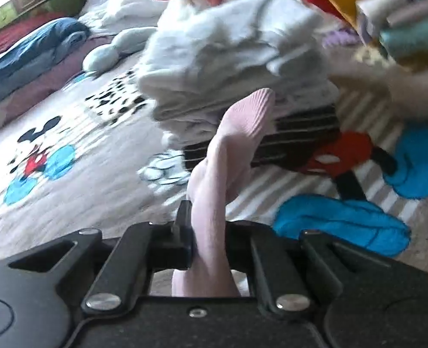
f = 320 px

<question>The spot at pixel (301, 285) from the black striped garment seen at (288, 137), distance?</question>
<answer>30.0 cm</answer>
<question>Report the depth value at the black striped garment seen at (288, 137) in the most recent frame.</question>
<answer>35.6 cm</answer>
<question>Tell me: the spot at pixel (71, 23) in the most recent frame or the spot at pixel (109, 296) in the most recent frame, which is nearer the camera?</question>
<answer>the spot at pixel (109, 296) in the most recent frame</answer>
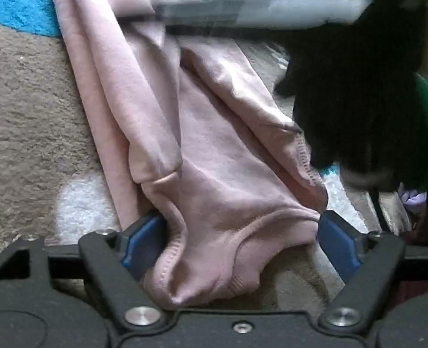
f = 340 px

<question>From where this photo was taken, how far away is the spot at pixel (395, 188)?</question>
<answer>21.9 cm</answer>
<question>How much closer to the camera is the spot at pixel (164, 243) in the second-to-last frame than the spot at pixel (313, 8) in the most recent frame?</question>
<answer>4.1 cm</answer>
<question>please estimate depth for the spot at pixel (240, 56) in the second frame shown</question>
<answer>30.9 cm</answer>
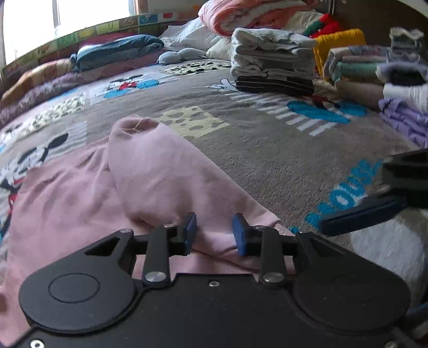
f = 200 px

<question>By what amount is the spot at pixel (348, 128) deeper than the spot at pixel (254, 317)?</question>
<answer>24.5 cm</answer>
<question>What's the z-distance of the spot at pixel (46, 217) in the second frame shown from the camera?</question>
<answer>11.8 cm</answer>
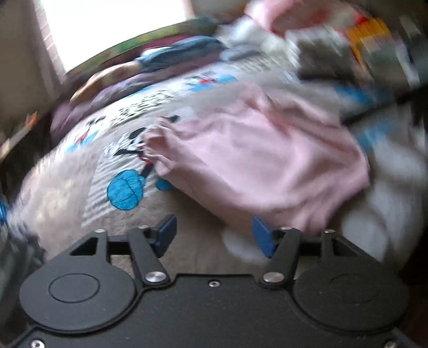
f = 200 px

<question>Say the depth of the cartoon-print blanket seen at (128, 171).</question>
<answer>37.6 cm</answer>
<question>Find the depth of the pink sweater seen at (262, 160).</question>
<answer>28.7 cm</answer>
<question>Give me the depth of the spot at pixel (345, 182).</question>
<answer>21.9 cm</answer>
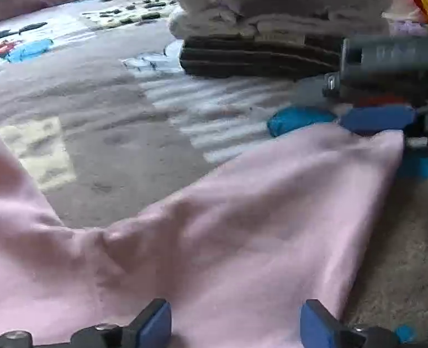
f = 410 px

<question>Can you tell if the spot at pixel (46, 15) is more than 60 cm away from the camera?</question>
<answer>yep</answer>
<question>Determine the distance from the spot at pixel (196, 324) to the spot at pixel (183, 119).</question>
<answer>19.4 cm</answer>
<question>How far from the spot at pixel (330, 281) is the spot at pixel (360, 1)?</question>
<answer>29.0 cm</answer>
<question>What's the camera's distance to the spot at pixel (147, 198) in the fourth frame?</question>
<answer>29.6 cm</answer>
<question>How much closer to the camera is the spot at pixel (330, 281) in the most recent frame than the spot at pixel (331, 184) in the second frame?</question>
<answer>19.4 cm</answer>
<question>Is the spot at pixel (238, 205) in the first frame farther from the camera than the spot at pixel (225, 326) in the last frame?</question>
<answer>yep</answer>
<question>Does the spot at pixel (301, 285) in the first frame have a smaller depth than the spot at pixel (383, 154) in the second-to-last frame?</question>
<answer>yep</answer>
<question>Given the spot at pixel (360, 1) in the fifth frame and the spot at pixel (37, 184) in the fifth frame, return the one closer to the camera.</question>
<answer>the spot at pixel (37, 184) in the fifth frame</answer>
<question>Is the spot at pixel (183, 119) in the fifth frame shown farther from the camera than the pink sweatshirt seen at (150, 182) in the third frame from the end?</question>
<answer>yep</answer>
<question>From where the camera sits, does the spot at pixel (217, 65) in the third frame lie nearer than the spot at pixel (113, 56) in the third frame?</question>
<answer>yep</answer>
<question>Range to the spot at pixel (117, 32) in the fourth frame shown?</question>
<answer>128.2 cm</answer>
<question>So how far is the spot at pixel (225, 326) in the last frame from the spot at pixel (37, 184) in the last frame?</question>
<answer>16.8 cm</answer>
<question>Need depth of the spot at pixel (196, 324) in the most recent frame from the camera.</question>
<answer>14.3 cm</answer>
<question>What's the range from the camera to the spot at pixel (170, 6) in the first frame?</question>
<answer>86.3 cm</answer>
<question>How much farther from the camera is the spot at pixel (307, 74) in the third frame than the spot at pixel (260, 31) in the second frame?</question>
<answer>26.1 cm</answer>
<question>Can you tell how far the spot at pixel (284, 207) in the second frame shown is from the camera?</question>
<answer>24.2 cm</answer>
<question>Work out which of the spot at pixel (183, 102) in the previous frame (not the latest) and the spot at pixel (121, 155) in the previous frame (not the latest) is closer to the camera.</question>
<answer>the spot at pixel (121, 155) in the previous frame (not the latest)</answer>
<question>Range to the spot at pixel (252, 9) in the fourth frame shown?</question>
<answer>102.6 cm</answer>
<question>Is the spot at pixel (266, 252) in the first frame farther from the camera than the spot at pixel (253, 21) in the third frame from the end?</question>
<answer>nope</answer>
